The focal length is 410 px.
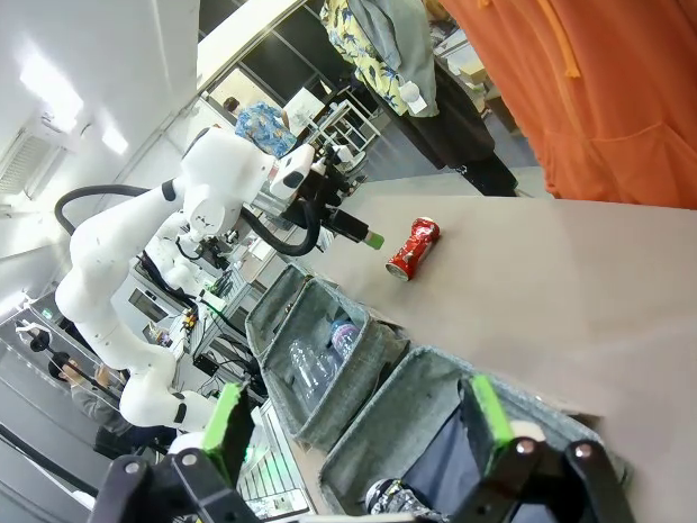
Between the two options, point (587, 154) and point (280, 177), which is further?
point (280, 177)

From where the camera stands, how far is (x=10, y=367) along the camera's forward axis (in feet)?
8.579

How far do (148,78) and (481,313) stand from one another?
4.174 metres

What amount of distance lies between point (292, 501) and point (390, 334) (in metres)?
0.453

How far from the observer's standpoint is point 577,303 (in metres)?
0.427

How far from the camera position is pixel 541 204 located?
59.5 centimetres

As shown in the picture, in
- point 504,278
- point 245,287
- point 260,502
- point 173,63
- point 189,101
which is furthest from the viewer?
point 189,101

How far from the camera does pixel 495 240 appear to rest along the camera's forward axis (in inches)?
24.95

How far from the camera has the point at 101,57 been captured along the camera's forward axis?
241.9cm

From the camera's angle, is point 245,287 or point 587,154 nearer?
point 587,154

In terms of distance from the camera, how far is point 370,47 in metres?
1.411

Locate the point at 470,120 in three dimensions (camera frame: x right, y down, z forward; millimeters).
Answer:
(482, -559, 1500)

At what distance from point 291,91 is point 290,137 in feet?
5.211

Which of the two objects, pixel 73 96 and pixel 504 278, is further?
pixel 73 96

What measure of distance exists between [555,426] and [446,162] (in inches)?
58.37

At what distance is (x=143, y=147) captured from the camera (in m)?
4.942

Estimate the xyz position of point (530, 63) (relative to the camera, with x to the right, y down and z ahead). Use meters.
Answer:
(0.218, -0.240, 0.417)

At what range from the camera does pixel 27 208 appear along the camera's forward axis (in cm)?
260.2

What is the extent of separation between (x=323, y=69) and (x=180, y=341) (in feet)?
15.313

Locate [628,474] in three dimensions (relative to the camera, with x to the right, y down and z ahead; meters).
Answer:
(0.243, 0.181, 0.256)

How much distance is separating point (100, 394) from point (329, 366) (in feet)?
7.666

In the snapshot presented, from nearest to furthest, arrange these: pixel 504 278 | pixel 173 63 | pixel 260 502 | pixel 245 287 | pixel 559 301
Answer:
pixel 559 301, pixel 504 278, pixel 260 502, pixel 245 287, pixel 173 63

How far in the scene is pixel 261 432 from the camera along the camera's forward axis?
42.57 inches
